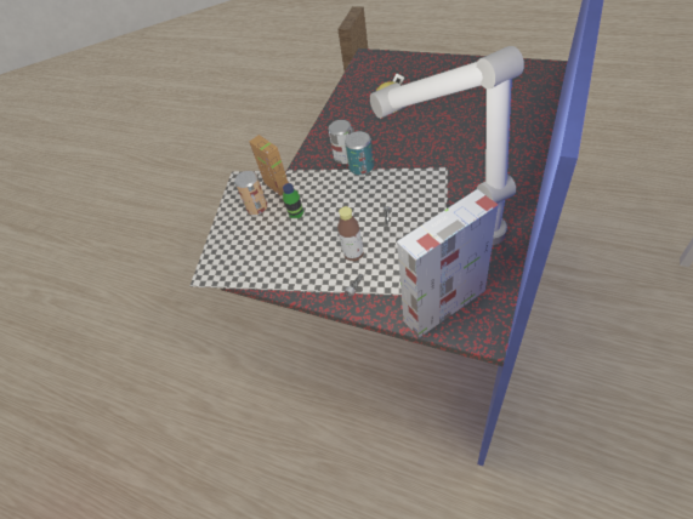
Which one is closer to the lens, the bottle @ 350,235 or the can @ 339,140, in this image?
the bottle
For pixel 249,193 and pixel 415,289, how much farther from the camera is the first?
38 centimeters
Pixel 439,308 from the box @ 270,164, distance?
62 centimeters
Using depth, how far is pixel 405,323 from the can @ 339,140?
59 centimeters
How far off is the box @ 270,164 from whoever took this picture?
139 centimeters
